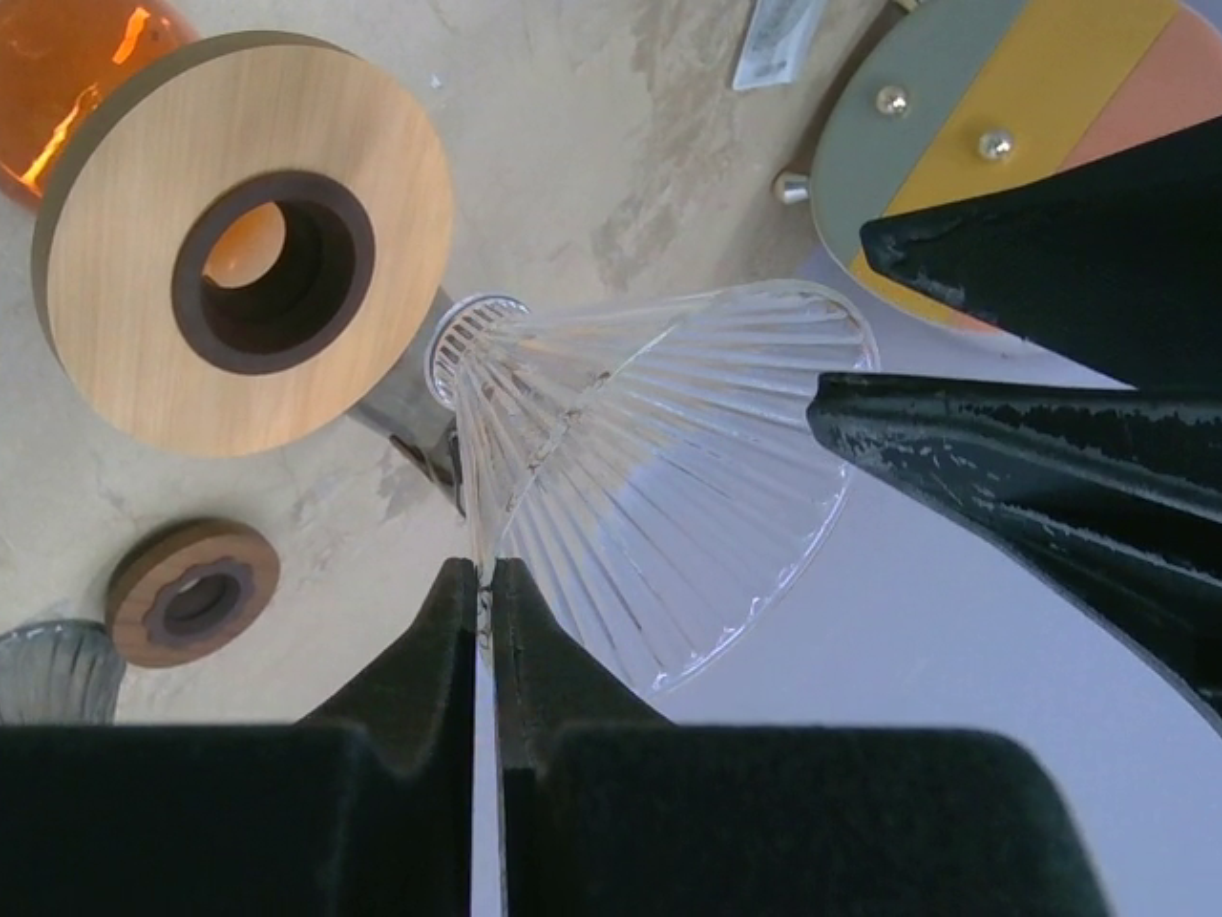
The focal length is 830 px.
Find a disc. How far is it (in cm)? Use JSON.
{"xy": [258, 119], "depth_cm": 19.5}
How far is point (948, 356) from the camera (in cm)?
73.8
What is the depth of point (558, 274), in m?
0.547
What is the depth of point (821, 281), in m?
0.812
